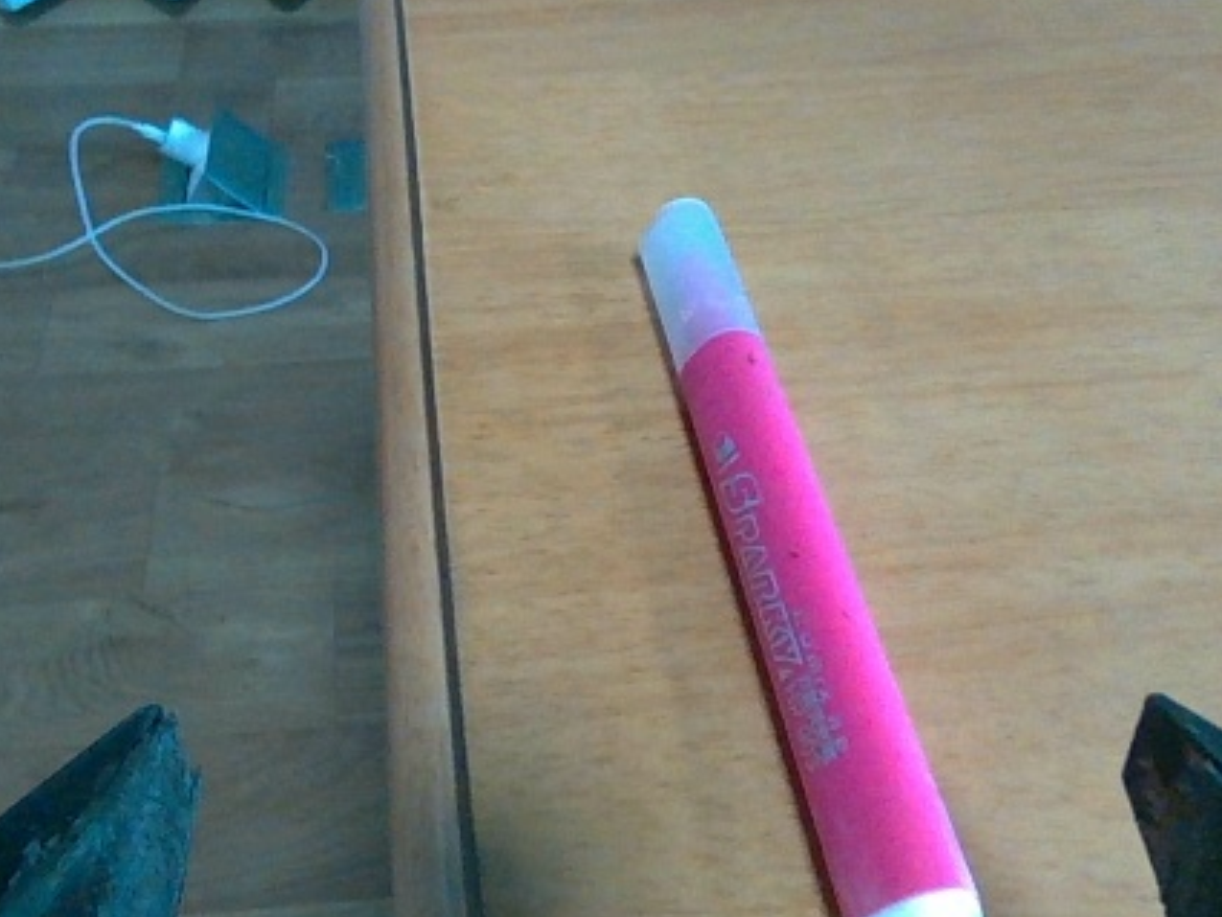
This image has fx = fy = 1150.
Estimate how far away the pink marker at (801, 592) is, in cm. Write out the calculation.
Physical span ≈ 1.6 cm
Opposite edges: (746, 613), (854, 572)
Span in pixels = √((854 − 746)² + (613 − 572)²) = 116 px
Distance = focal length × physical span / span in pixels = 1150 × 1.6 / 116 = 15.9 cm
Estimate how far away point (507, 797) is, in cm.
15.4
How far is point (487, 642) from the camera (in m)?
0.170
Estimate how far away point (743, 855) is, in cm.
14.9
